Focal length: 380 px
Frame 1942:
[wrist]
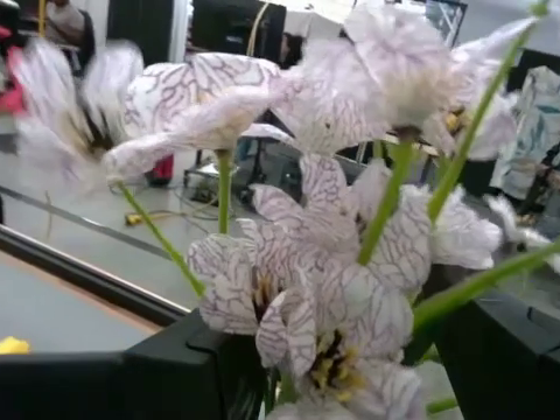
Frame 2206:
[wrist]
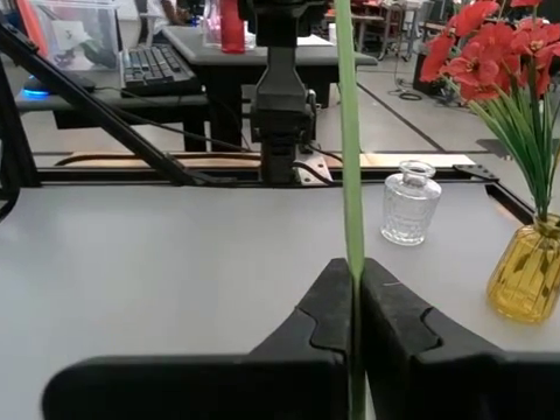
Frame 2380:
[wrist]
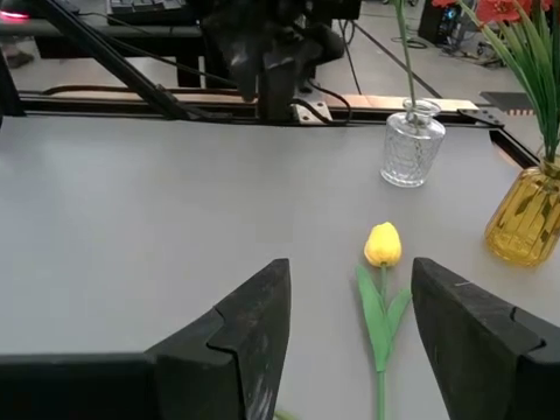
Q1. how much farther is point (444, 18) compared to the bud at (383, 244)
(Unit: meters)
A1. 3.885

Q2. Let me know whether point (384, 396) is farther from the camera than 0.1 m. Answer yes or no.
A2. yes

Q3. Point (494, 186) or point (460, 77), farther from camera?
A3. point (460, 77)

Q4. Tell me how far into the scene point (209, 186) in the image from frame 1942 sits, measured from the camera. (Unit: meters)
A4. 3.337

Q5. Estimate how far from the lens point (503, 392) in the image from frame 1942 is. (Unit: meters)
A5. 0.066

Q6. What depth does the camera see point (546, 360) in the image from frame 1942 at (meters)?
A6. 0.055

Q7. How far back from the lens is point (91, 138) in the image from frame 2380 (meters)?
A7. 0.534

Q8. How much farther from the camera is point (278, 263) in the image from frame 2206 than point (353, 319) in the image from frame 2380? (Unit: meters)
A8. 0.133

